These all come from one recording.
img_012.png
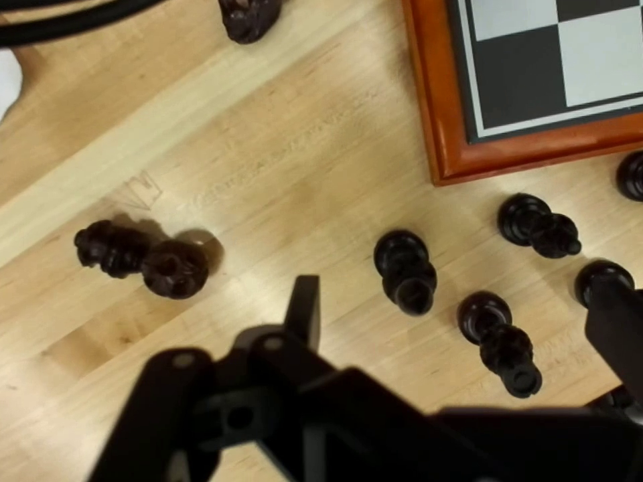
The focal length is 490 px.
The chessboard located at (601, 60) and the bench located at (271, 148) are 0.173 m apart.
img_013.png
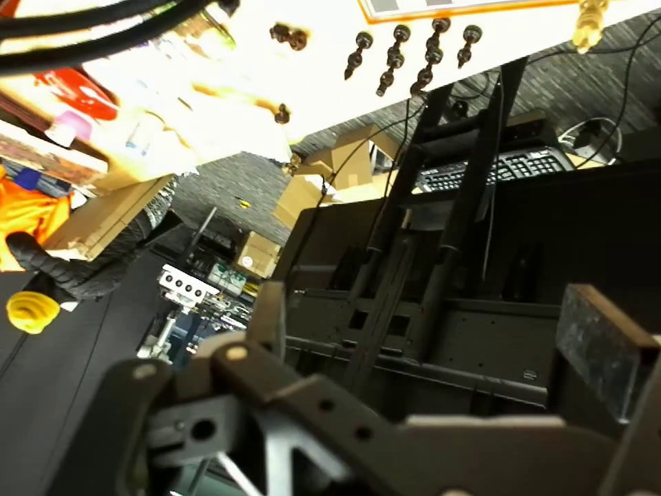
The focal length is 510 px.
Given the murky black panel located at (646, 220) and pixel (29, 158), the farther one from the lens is pixel (29, 158).
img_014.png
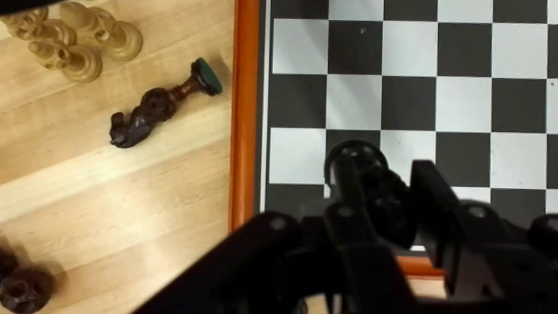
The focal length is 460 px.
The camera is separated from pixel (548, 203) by 0.317 m.
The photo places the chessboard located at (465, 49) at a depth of 0.320 m.
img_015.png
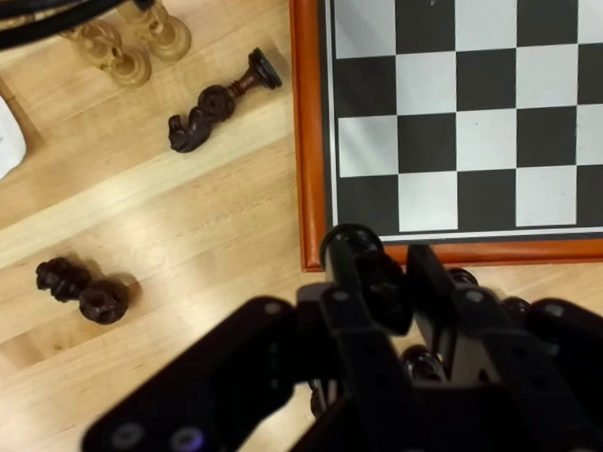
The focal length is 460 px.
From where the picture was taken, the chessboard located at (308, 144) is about 0.320 m away.
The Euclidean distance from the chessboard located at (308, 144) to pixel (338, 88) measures 0.042 m.
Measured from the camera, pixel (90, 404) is 0.369 m away.
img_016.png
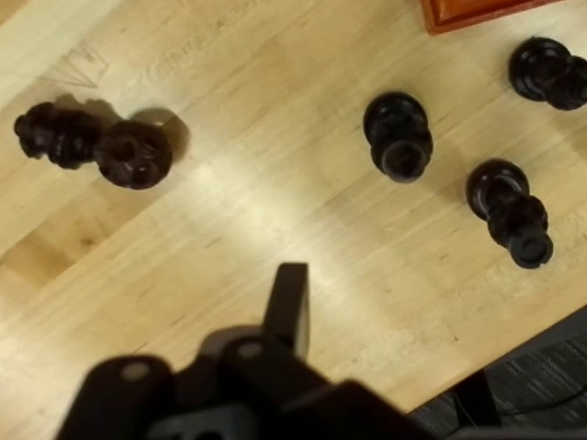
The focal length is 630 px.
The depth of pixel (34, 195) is 0.336 m.
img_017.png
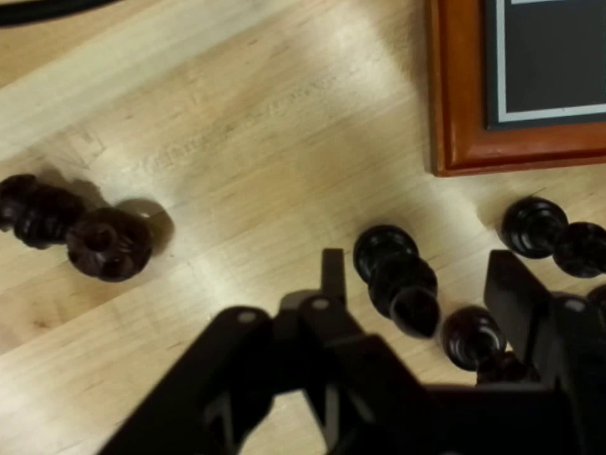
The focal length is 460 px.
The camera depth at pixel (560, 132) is 0.192 m.
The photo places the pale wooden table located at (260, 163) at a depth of 0.217 m.
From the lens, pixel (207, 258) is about 0.228 m away.
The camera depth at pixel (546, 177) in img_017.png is 0.210 m.
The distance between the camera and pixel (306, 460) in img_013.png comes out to 0.095 m.
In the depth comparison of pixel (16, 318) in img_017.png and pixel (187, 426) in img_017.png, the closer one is pixel (187, 426) in img_017.png.
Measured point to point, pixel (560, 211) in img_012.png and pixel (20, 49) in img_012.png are 0.302 m apart.
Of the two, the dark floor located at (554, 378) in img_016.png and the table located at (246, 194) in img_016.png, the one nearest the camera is the table.
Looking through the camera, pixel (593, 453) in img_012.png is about 0.081 m away.
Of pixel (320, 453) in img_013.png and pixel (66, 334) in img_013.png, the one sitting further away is pixel (66, 334) in img_013.png.
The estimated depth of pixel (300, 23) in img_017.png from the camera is 0.203 m.
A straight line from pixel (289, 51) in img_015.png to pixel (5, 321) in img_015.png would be 0.303 m long.
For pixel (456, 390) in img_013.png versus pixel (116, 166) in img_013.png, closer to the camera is pixel (456, 390) in img_013.png.
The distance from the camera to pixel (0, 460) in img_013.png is 3.975 m.
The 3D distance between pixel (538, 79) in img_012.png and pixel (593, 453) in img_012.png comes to 0.201 m.
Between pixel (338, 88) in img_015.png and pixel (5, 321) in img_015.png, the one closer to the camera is pixel (338, 88) in img_015.png.
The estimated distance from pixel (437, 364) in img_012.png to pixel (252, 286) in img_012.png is 0.120 m.
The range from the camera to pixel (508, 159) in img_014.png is 0.318 m.
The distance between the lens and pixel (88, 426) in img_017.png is 0.251 m.
